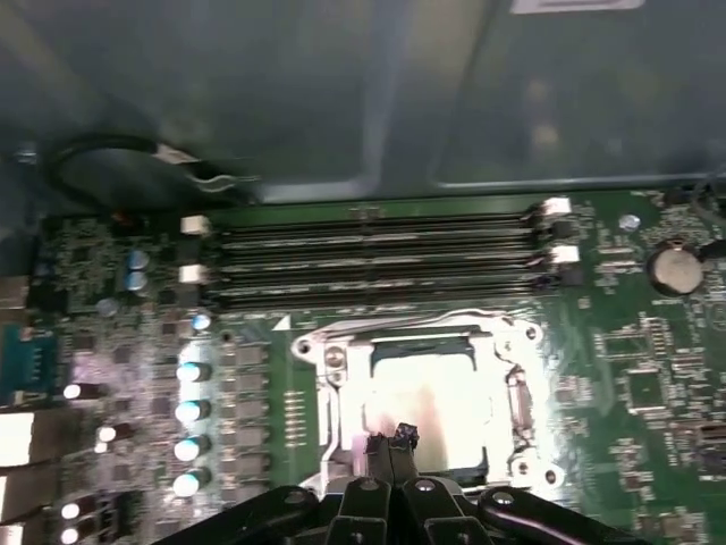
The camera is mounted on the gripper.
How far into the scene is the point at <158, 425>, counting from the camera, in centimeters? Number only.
17.9

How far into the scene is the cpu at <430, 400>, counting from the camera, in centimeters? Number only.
17.5

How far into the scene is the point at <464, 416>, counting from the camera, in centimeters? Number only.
17.5

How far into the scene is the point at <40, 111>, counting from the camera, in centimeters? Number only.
12.9

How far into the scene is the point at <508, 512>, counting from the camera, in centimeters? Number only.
9.8

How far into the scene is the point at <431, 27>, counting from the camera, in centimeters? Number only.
10.7

